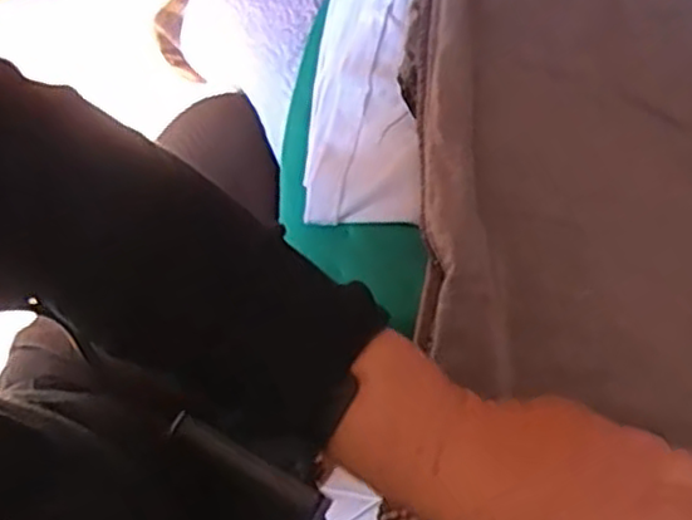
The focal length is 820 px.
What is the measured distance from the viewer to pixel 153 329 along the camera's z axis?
0.354 metres

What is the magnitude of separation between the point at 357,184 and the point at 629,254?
159 mm

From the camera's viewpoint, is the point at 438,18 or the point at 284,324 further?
the point at 438,18

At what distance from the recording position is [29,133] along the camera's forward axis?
33.0 centimetres

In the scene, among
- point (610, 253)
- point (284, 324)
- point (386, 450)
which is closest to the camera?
point (386, 450)

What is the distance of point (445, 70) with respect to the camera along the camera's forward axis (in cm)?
43.4

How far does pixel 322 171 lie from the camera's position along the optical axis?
1.609ft

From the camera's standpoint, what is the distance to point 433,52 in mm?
442

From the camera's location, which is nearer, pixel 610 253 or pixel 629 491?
pixel 629 491

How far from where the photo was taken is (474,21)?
1.441ft

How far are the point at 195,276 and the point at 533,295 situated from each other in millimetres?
167

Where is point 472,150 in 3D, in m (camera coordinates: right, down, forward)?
(0.066, -0.056, 0.421)

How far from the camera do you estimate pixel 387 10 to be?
20.48 inches

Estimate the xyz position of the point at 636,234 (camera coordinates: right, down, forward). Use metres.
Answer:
(0.153, -0.013, 0.419)

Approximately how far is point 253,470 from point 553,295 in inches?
6.81

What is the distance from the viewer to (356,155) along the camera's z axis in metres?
0.486

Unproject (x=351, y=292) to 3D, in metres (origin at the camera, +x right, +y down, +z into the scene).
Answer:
(0.003, 0.014, 0.359)

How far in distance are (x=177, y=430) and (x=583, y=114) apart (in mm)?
265

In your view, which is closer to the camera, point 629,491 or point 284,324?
point 629,491

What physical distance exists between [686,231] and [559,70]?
0.111 metres

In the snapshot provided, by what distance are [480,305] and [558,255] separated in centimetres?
5.0

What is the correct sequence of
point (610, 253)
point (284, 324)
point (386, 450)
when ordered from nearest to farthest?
point (386, 450), point (284, 324), point (610, 253)

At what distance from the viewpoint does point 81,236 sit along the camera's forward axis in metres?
0.340
